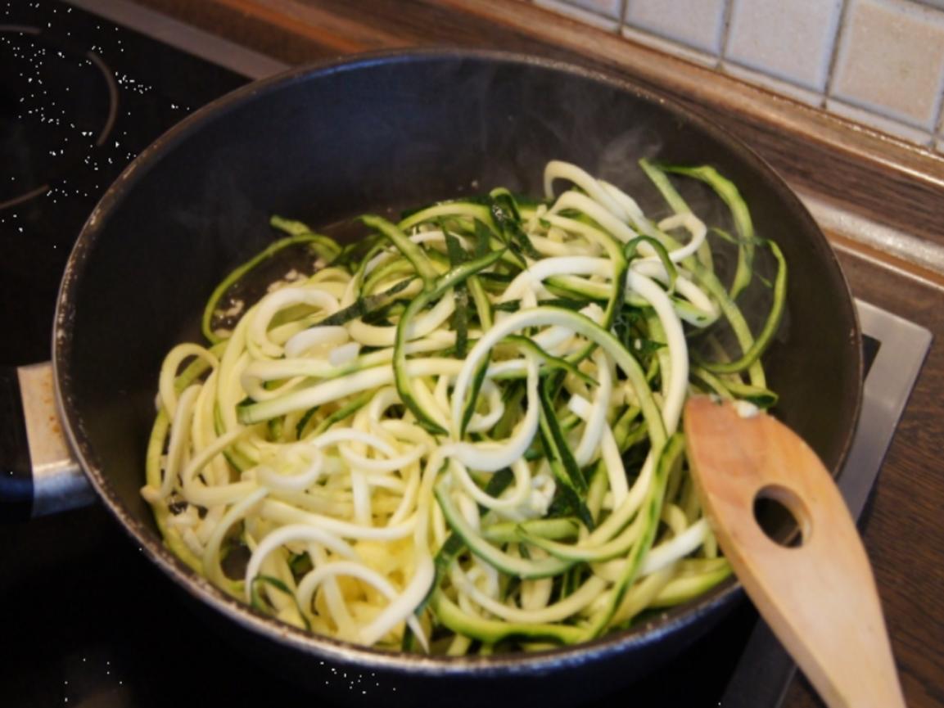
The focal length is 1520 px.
Query: Width of the hole in spatula please. Report lengths in cm.
Result: 2.1
